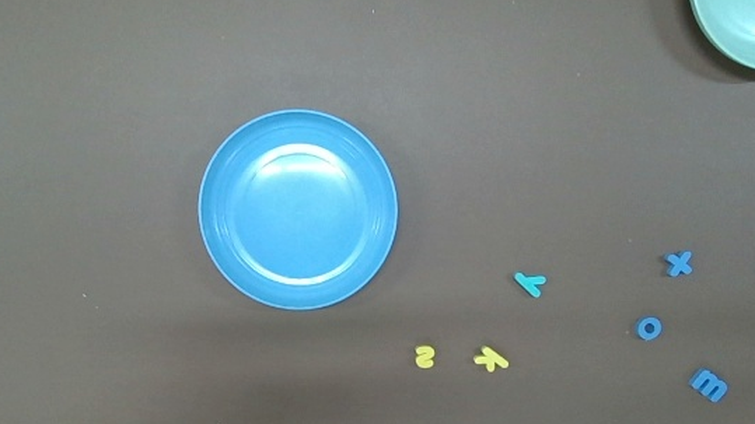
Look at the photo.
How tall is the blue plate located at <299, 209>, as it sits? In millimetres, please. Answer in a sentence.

As it sits, the blue plate located at <299, 209> is 22 millimeters tall.

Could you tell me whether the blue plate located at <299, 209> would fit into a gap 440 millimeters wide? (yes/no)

Yes.

